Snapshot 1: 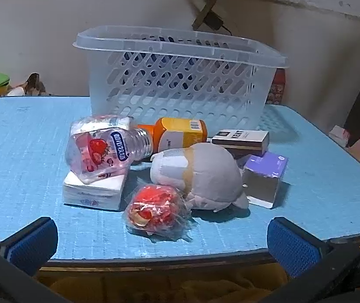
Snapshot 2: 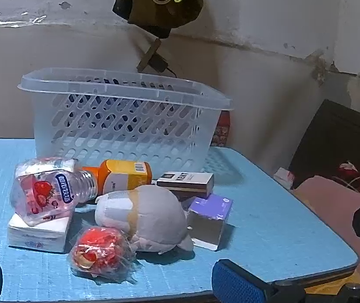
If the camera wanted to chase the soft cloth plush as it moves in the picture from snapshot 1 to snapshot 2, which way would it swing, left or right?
Left.
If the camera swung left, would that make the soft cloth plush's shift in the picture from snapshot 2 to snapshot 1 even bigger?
Yes.
